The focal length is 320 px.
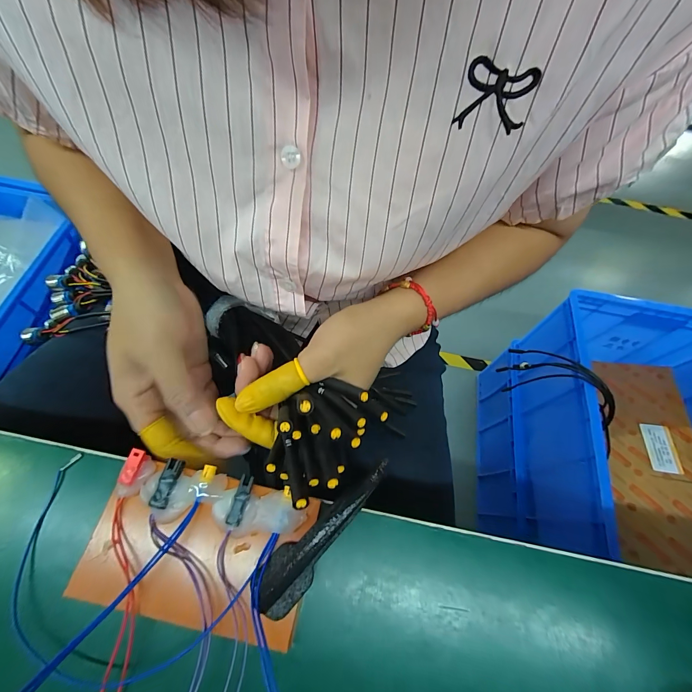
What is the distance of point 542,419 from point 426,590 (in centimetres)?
63.4

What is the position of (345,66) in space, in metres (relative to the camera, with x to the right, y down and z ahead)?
(0.000, -0.146, 0.168)

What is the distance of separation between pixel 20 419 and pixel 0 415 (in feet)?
0.053

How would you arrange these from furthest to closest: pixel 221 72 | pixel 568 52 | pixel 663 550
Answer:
pixel 663 550 > pixel 221 72 > pixel 568 52

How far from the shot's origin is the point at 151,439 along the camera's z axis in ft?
0.738

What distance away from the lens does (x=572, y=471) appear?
56.9cm

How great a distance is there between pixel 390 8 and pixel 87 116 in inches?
6.54

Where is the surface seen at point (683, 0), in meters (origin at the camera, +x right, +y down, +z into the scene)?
(0.145, -0.148, 0.138)

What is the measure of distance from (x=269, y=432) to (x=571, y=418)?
1.997ft

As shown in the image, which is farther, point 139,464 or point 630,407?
point 630,407

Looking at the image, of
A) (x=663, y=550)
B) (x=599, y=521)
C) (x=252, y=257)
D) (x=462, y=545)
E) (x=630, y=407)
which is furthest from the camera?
(x=630, y=407)

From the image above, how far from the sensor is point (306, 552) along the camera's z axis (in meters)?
0.157

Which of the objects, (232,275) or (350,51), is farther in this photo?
(232,275)

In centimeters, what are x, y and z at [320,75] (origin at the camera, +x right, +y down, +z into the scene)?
(-1.4, -14.4, 17.1)

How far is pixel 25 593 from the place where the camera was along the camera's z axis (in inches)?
6.67

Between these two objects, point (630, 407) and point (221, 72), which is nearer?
point (221, 72)

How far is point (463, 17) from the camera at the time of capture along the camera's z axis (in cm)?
14.9

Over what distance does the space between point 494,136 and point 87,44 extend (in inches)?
8.21

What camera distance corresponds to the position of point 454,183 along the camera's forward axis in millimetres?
190

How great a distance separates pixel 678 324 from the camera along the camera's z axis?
668 millimetres

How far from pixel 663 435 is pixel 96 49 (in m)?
1.003

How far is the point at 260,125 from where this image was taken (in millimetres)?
185

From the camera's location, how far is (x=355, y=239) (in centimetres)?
21.4
